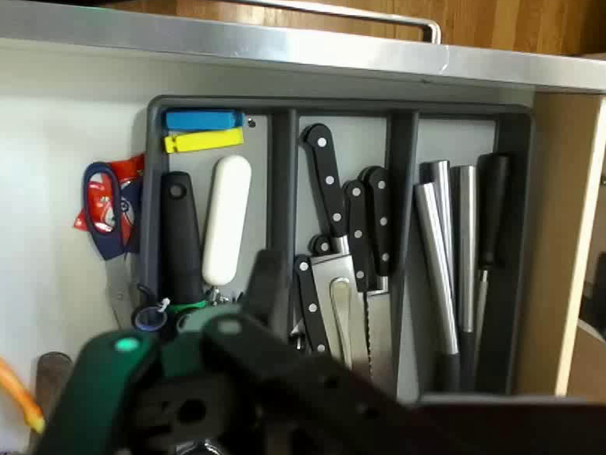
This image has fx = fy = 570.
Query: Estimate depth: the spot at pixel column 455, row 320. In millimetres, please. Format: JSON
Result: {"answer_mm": 534}
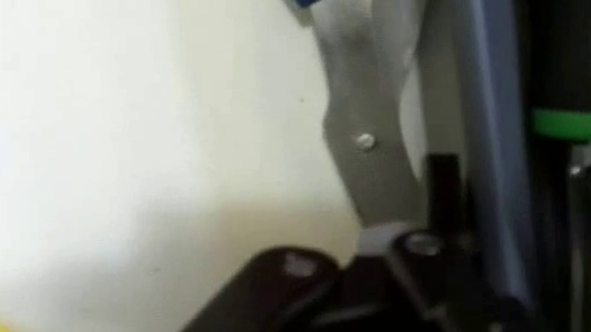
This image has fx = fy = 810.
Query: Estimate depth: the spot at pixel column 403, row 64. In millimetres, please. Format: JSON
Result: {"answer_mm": 186}
